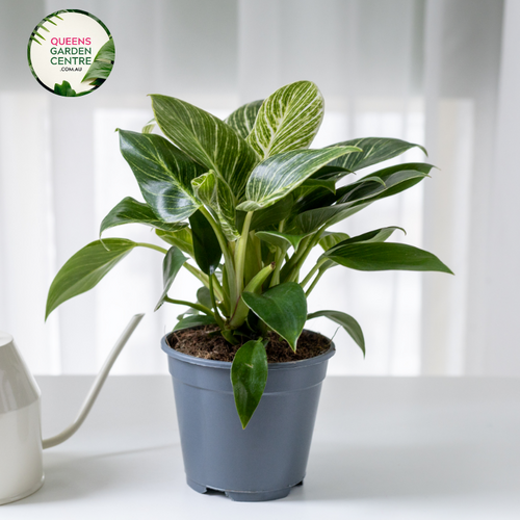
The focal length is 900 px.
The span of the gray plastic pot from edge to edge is 115 millimeters.
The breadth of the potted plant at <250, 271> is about 319 millimeters.
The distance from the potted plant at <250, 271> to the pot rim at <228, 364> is 83 millimeters.
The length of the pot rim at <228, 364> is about 140 millimeters.
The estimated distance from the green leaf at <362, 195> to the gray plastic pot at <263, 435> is 210 millimeters.
